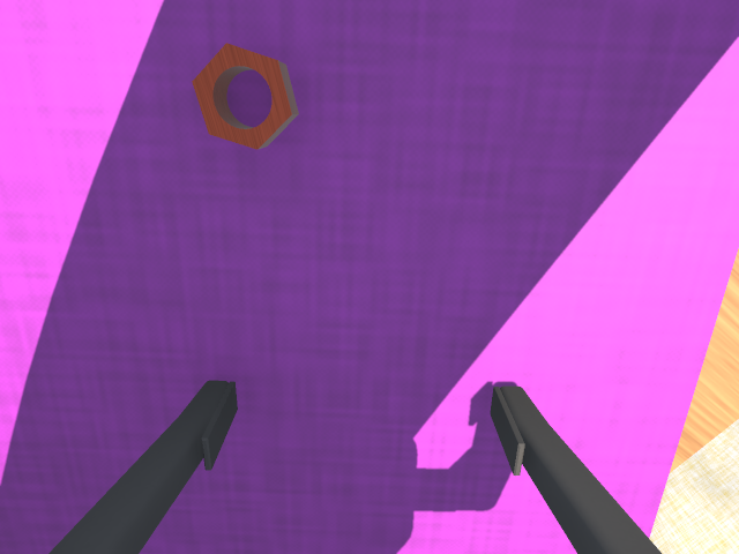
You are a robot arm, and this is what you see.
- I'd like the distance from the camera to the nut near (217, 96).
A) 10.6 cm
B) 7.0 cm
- A)
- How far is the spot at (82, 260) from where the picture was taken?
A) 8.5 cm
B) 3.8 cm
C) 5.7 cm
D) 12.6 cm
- D)
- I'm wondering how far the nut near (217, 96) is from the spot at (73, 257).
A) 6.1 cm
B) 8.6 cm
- A)
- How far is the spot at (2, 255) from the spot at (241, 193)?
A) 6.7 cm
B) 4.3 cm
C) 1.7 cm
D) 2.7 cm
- A)
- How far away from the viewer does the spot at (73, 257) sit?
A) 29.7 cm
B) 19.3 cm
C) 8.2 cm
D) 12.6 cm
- D)
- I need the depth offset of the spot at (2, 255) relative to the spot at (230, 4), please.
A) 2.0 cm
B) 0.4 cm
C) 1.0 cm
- A)
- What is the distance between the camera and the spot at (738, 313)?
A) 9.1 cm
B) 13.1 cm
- B)
